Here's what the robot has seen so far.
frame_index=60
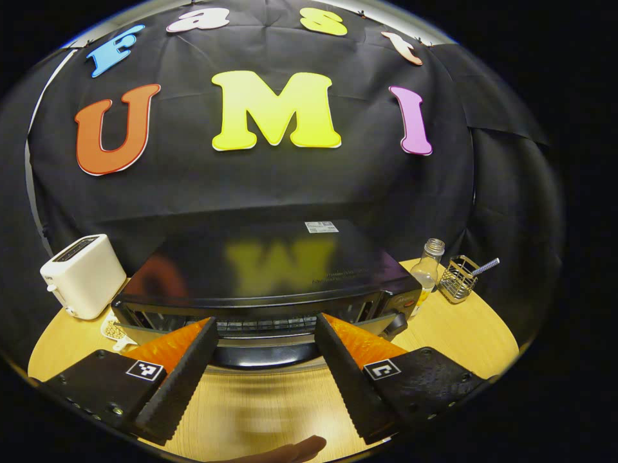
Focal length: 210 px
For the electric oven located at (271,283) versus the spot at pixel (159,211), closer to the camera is the electric oven located at (271,283).
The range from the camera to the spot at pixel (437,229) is 69.6cm.
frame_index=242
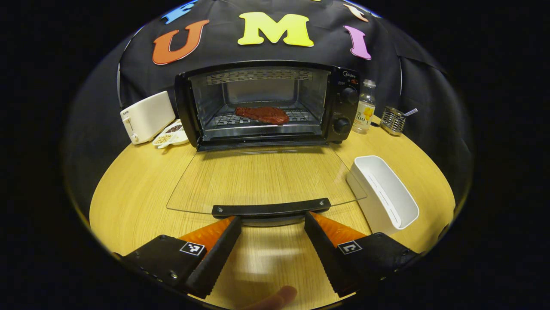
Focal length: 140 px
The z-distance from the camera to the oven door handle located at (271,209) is 14.9cm.
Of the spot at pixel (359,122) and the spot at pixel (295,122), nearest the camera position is the spot at pixel (295,122).
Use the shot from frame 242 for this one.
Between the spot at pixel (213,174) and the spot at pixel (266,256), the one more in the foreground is the spot at pixel (266,256).
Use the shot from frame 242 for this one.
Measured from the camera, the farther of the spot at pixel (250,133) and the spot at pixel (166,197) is the spot at pixel (250,133).
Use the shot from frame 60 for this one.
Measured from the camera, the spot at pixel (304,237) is 29.6cm away.
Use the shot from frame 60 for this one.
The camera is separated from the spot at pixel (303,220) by 55.8cm.
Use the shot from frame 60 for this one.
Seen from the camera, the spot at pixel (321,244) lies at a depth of 27.3cm.
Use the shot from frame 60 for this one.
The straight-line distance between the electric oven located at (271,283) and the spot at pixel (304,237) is 12.1cm.
